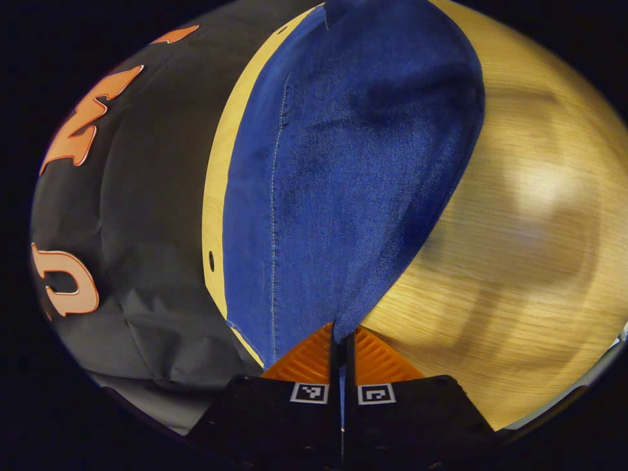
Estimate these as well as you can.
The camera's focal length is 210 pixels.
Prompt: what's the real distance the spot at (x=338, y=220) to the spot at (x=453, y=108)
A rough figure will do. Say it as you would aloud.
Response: one hundred seven millimetres

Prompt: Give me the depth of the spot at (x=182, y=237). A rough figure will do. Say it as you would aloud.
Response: five hundred eight millimetres

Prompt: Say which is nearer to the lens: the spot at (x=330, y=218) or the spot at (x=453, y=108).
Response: the spot at (x=453, y=108)

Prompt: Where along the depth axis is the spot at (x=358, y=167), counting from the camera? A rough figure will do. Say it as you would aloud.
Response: one hundred twenty-two millimetres

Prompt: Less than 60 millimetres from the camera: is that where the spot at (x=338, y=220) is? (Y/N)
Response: N

